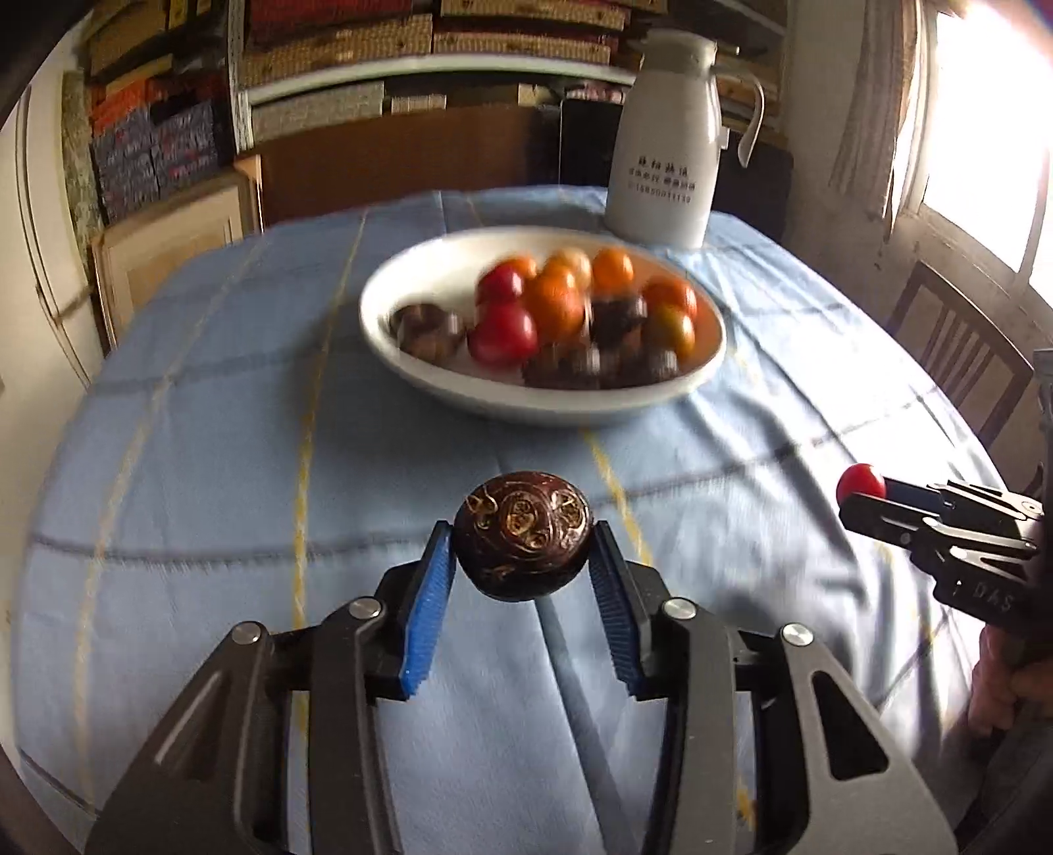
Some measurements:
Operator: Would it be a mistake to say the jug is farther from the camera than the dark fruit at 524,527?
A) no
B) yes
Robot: A) no
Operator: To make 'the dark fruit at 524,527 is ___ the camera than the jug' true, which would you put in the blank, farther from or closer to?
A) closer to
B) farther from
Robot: A) closer to
